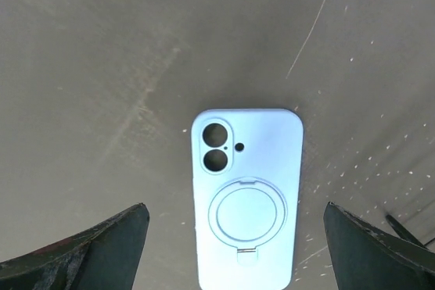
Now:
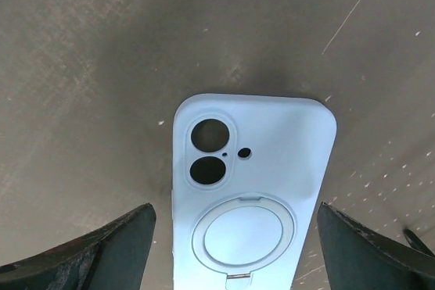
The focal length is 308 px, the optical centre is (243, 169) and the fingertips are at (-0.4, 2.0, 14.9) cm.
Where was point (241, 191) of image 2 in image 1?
[240, 175]
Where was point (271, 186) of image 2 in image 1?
[261, 171]
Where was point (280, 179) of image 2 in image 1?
[267, 165]
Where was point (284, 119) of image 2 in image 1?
[264, 122]
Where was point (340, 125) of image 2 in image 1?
[309, 126]
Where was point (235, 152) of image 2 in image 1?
[233, 146]
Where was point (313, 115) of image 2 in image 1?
[284, 118]
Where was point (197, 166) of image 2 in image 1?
[208, 157]
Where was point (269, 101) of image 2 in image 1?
[253, 110]
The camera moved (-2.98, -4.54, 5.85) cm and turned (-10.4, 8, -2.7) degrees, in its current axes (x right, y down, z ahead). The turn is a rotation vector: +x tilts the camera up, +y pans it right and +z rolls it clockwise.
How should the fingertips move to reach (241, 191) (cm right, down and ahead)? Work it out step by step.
In image 1: (240, 175)
Lens distortion: small
Without the rotation = (240, 175) rotated by (10.4, -8, 2.7) degrees = (197, 117)
Shift in y = 117 - 191 = -74 px
Pixels from centre = 117 - 169 = -52 px
Depth = (focal length * move down - pixels from centre * move ahead) / shift = (308 * (-4.54) - (-52) * 5.85) / (-74) = (-1398.32 - (-304.2)) / (-74) = -1094.12 / (-74) = 14.8 cm
Right of the camera = (x - centre x) * depth / focal length = (241 - 243) * 14.8 / 308 = -0.1 cm
Down from the camera = (y - centre y) * depth / focal length = (191 - 169) * 14.8 / 308 = 1.1 cm
Offset = (right, down, depth) - fingertips = (-0.1, 1.1, 14.8) - (-0.4, 2.0, 14.9) = (0.3, -0.9, -0.1) cm
Is that point where the fingertips would close? maybe
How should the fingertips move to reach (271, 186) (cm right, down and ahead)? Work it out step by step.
In image 1: (261, 171)
Lens distortion: small
Without the rotation = (261, 171) rotated by (10.4, -8, 2.7) degrees = (219, 114)
Shift in y = 114 - 186 = -72 px
Pixels from centre = 114 - 169 = -55 px
Depth = (focal length * move down - pixels from centre * move ahead) / shift = (308 * (-4.54) - (-55) * 5.85) / (-72) = (-1398.32 - (-321.75)) / (-72) = -1076.57 / (-72) = 15.0 cm
Right of the camera = (x - centre x) * depth / focal length = (271 - 243) * 15.0 / 308 = 1.4 cm
Down from the camera = (y - centre y) * depth / focal length = (186 - 169) * 15.0 / 308 = 0.8 cm
Offset = (right, down, depth) - fingertips = (1.4, 0.8, 15.0) - (-0.4, 2.0, 14.9) = (1.8, -1.2, 0.1) cm
Is that point where the fingertips would close? maybe
